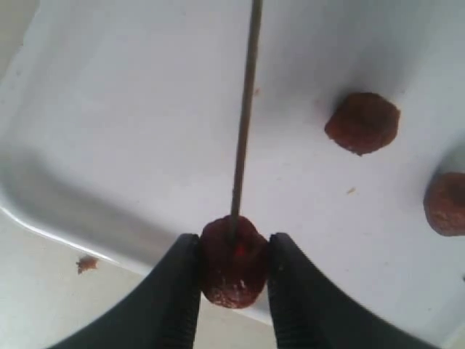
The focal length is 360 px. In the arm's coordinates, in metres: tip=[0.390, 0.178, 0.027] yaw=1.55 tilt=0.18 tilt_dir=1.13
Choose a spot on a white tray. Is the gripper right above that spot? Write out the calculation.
White tray: pixel (121, 91)
Going straight down, the gripper lands at: (236, 260)
Gap right in the image ≈ -0.037 m
Gap up in the image ≈ 0.047 m
Image right, in the arm's axes = (cos(yaw), sin(yaw)) = (cos(1.55), sin(1.55)) = (0.021, 1.000)
Image up, in the arm's axes = (-sin(yaw), cos(yaw)) = (-1.000, 0.021)
Move = gap right × image right + gap up × image up = -0.037 × (0.021, 1.000) + 0.047 × (-1.000, 0.021) = (-0.048, -0.036) m
Target = tip + move = (0.390, 0.178) + (-0.048, -0.036) = (0.342, 0.142) m
Distance to move = √((-0.048)² + (-0.036)²) = 0.060 m
Lined up (within 0.02 m)? 0.060 ≥ 0.02, so no
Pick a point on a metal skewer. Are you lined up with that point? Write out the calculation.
Metal skewer: pixel (254, 43)
Going straight down, the gripper lands at: (236, 260)
Gap right in the image ≈ 0.013 m
Gap up in the image ≈ 0.065 m
Image right, in the arm's axes = (cos(yaw), sin(yaw)) = (cos(1.55), sin(1.55)) = (0.021, 1.000)
Image up, in the arm's axes = (-sin(yaw), cos(yaw)) = (-1.000, 0.021)
Move = gap right × image right + gap up × image up = 0.013 × (0.021, 1.000) + 0.065 × (-1.000, 0.021) = (-0.065, 0.014) m
Target = tip + move = (0.390, 0.178) + (-0.065, 0.014) = (0.325, 0.192) m
Distance to move = √((-0.065)² + 0.014²) = 0.066 m
Lined up (within 0.02 m)? 0.066 ≥ 0.02, so no
